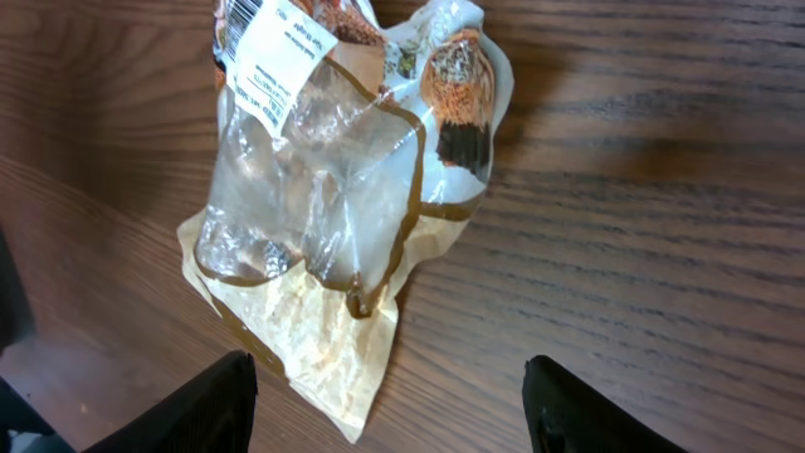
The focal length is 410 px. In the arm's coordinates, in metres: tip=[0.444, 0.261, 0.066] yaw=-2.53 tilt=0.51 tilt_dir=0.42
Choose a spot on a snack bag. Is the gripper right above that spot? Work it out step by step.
Snack bag: at (361, 106)
Where the gripper would land: (492, 261)
Offset right in the picture: about -0.038 m
Offset up in the picture: about 0.057 m
Picture right, in the arm's axes = (cos(yaw), sin(yaw)) = (cos(-2.53), sin(-2.53)) = (-0.819, -0.574)
Picture up, in the arm's axes = (-sin(yaw), cos(yaw)) = (0.574, -0.819)
Move = offset right * picture right + offset up * picture up = -0.038 * (-0.819, -0.574) + 0.057 * (0.574, -0.819) = (0.064, -0.025) m
New position = tip + move = (0.444, 0.261) + (0.064, -0.025) = (0.508, 0.236) m
Length of the move = sqrt(0.064^2 + (-0.025)^2) = 0.069 m
Lined up (within 0.02 m)? 0.069 >= 0.02, so no
